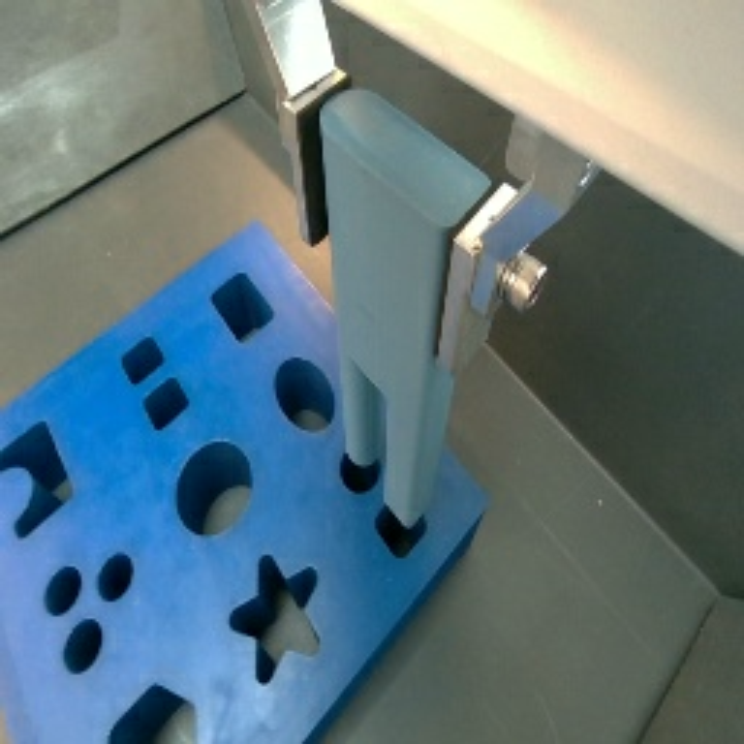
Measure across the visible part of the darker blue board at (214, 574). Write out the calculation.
Physical size ≈ 23.1 cm
Opposite edges: (49, 376), (330, 713)
Apparent size = √((330 - 49)² + (713 - 376)²) = 439 px
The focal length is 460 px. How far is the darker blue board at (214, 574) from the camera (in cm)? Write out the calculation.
Depth = focal length × physical size / apparent size = 460 × 23.1 / 439 = 24.2 cm
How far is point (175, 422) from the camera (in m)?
0.270
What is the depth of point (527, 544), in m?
0.285
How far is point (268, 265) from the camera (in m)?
0.320
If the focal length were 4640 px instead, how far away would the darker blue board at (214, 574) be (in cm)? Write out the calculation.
Depth = focal length × physical size / apparent size = 4640 × 23.1 / 439 = 244.2 cm
